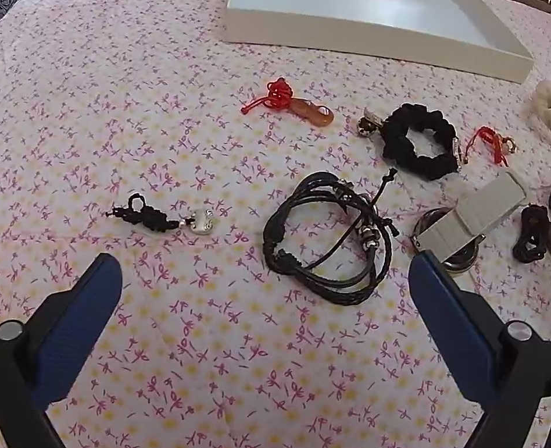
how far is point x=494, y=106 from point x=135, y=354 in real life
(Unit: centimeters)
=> Just about 34.3cm.
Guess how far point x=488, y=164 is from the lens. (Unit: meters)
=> Depth: 0.240m.
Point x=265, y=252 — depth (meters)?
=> Close to 0.182m.
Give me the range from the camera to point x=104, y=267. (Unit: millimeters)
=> Around 101mm.
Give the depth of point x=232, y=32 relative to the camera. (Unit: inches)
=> Maybe 10.8in.
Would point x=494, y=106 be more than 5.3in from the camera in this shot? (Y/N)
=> Y
